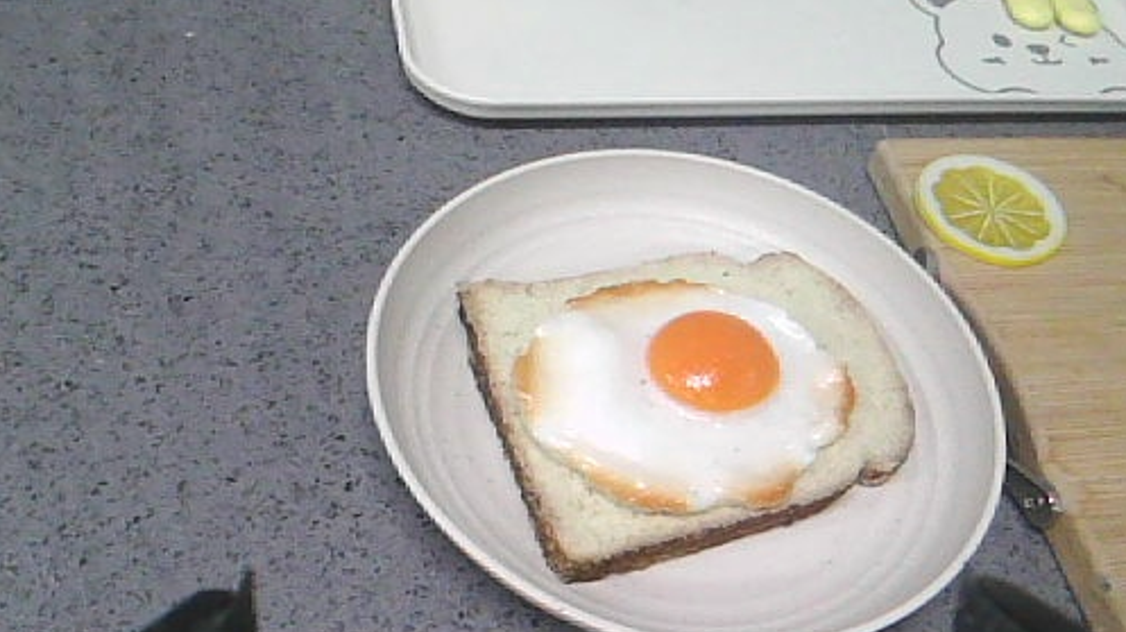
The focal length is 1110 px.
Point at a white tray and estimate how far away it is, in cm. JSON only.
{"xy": [587, 10], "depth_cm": 49.9}
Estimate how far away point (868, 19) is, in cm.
53.0
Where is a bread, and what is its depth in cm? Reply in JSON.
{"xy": [592, 535], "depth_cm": 30.8}
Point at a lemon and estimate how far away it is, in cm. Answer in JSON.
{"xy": [982, 202], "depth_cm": 43.0}
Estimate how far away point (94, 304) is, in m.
0.354
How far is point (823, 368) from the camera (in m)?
0.354
